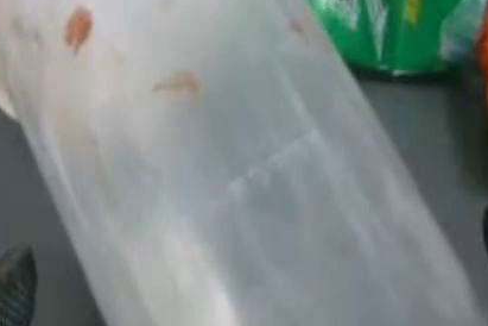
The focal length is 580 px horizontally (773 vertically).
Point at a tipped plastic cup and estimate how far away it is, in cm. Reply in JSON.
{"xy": [209, 218], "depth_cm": 9.4}
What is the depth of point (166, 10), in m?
0.110
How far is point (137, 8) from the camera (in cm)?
11.2
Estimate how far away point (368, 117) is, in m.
0.109
